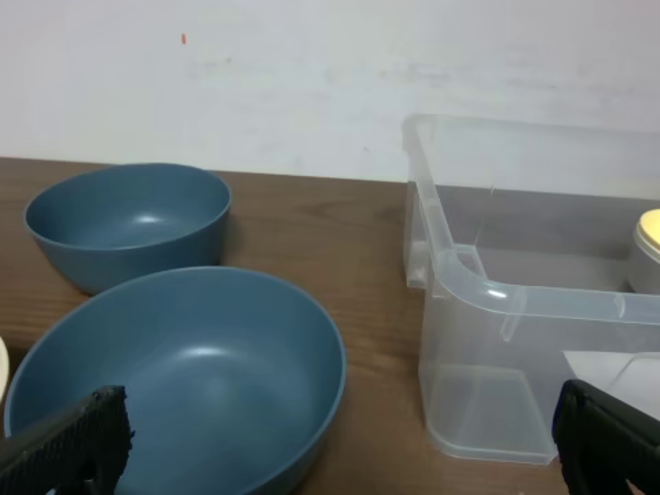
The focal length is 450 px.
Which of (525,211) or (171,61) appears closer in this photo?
(525,211)

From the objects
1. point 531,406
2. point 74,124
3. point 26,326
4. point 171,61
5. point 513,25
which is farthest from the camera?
point 74,124

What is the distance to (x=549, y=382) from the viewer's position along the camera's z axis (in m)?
0.219

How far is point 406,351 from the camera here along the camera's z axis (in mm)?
343

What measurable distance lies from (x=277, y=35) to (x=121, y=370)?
40.7cm

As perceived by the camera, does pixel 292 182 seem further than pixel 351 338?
Yes

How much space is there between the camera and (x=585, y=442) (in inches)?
3.40

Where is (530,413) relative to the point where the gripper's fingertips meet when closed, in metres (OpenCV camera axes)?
(0.107, 0.055, 0.141)

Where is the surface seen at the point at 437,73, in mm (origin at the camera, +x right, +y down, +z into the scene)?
(130, -209, 535)

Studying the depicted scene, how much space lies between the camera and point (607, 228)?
1.455 feet

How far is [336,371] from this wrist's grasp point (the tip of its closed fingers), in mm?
158

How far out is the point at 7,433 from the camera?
0.610 ft

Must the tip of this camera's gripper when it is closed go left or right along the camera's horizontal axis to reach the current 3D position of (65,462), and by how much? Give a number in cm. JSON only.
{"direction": "left", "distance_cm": 4.5}

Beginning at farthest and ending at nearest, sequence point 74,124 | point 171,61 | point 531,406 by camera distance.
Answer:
point 74,124, point 171,61, point 531,406

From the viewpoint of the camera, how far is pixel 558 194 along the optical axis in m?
0.427

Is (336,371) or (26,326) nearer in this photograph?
(336,371)

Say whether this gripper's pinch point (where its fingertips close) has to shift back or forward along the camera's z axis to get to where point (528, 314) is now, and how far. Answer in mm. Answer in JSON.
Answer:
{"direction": "forward", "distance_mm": 87}

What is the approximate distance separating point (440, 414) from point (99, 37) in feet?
1.823

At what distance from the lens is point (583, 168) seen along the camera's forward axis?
413mm

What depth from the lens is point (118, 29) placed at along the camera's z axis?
52.4 cm

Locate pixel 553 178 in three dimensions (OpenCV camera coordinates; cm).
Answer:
(21.1, -6.6, 41.9)

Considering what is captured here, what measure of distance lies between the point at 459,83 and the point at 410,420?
41.3 centimetres

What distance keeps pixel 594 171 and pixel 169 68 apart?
486 mm

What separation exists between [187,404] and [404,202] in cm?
36.8

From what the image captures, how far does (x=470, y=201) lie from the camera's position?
1.428ft

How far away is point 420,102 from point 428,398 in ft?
1.297

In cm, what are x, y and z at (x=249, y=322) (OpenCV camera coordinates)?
(-5.7, 5.3, 31.7)
